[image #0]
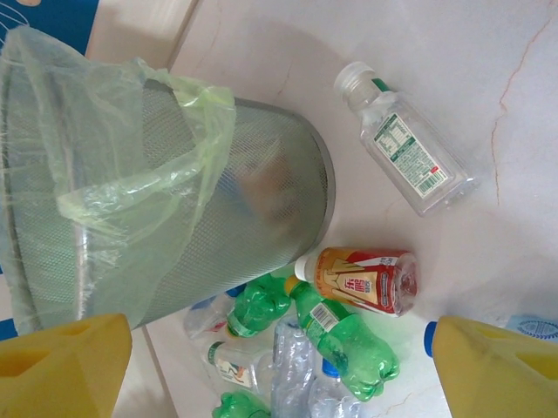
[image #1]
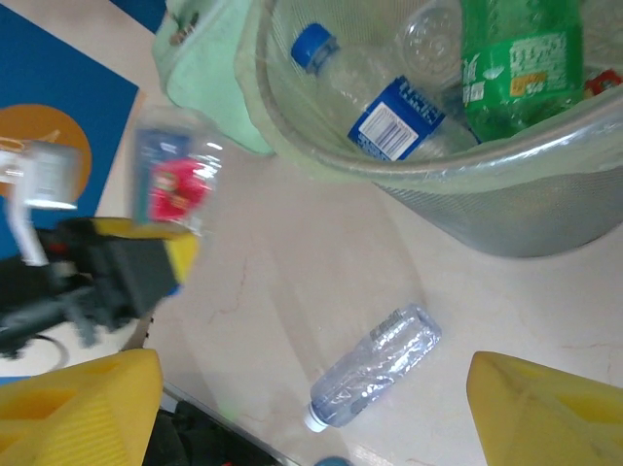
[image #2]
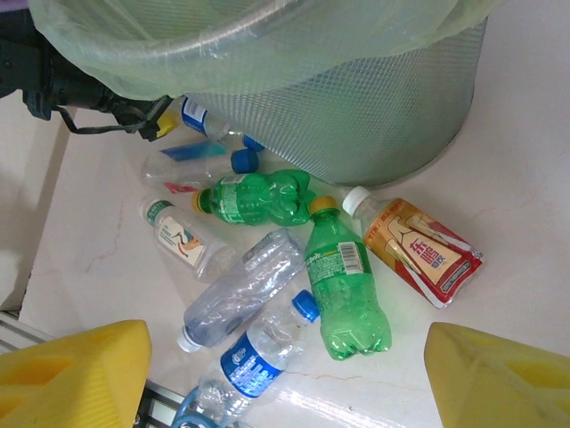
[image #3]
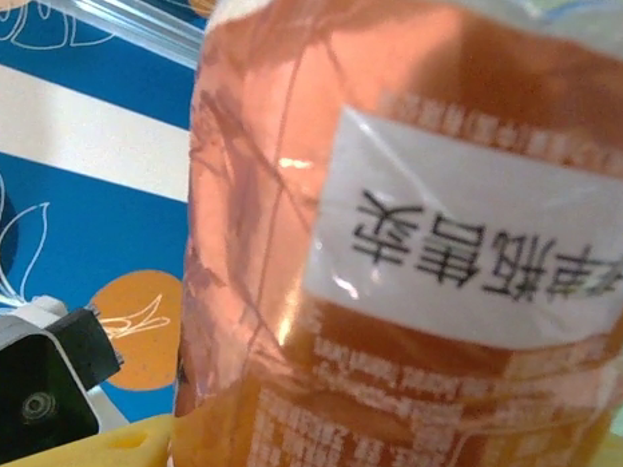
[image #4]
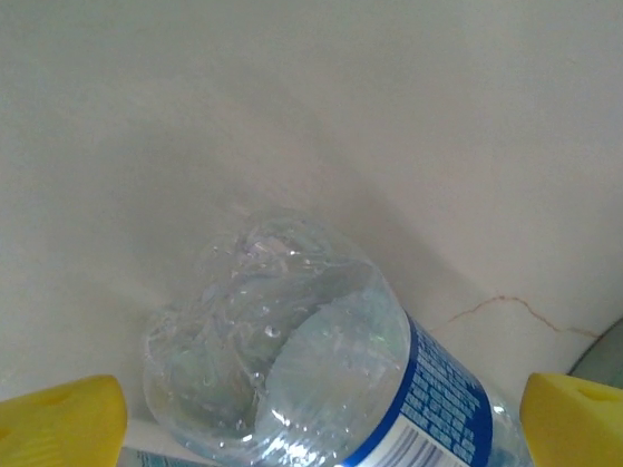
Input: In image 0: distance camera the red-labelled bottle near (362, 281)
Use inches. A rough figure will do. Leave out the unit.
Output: 13
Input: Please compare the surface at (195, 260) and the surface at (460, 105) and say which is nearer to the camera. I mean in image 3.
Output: surface at (460, 105)
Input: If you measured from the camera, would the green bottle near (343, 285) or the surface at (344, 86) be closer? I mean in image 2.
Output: surface at (344, 86)
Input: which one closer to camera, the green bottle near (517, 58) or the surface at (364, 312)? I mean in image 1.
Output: green bottle near (517, 58)
